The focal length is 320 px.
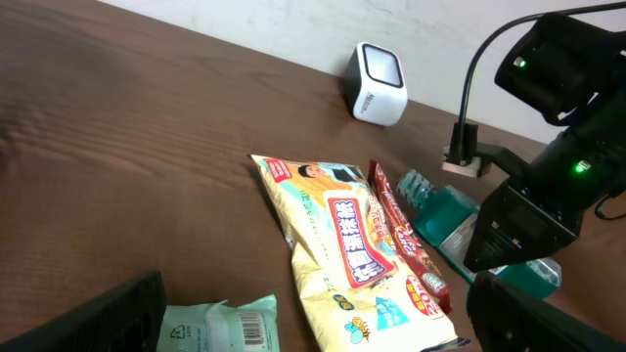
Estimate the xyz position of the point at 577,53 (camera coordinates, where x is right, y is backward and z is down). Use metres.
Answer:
(0.194, -0.232, -0.091)

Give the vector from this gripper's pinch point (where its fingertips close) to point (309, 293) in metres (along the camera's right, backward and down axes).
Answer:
(-0.003, -0.139, 0.053)

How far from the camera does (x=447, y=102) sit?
0.682 meters

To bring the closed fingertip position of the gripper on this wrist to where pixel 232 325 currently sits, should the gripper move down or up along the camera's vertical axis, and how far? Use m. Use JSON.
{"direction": "down", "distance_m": 0.059}

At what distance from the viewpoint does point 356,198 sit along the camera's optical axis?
0.995 ft

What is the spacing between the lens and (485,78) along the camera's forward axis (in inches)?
25.71

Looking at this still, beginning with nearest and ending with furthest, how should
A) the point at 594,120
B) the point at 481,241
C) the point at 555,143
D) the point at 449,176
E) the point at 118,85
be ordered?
1. the point at 594,120
2. the point at 555,143
3. the point at 481,241
4. the point at 118,85
5. the point at 449,176

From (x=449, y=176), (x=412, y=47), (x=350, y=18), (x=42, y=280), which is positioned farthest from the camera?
(x=412, y=47)

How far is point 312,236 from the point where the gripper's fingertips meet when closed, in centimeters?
16.4

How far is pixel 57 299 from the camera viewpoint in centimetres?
19.1

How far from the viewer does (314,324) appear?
0.216 metres

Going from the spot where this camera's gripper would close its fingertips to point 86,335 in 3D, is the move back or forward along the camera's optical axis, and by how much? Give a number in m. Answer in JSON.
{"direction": "back", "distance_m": 0.031}

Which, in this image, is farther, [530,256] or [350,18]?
[350,18]

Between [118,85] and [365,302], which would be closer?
[365,302]

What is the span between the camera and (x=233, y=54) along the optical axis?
0.509 metres

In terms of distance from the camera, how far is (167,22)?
19.78 inches

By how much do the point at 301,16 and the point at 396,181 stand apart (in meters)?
0.319

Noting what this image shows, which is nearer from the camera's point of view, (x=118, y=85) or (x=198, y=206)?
(x=198, y=206)

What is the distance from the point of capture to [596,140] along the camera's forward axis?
0.233m

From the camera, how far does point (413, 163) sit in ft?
1.570

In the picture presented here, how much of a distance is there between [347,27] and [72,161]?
457mm

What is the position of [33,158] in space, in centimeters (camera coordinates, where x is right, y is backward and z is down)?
(-22.5, -25.1, -1.4)

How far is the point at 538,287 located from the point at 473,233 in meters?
0.076

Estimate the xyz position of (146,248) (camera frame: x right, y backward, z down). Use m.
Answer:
(-0.126, -0.235, 0.054)

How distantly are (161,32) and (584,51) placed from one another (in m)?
0.506

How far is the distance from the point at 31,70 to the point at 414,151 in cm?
49.0

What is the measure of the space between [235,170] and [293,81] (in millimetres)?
251
